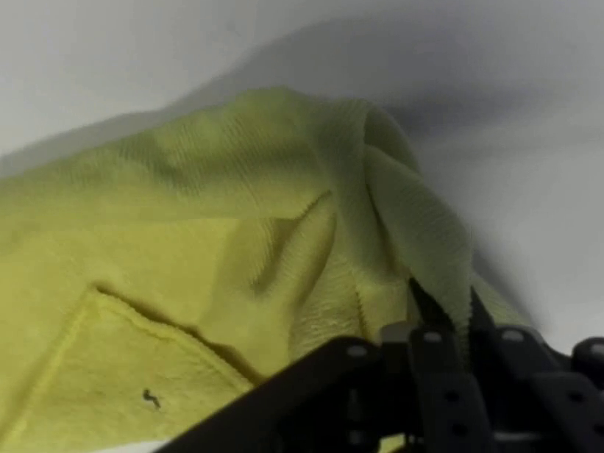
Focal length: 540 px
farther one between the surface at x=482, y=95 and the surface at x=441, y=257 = the surface at x=482, y=95
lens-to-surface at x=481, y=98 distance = 21.0 cm
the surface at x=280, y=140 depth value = 19.7 cm
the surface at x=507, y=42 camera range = 20.2 cm
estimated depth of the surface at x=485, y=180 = 22.2 cm
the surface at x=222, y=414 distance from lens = 10.0 cm
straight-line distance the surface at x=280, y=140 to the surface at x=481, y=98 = 8.2 cm
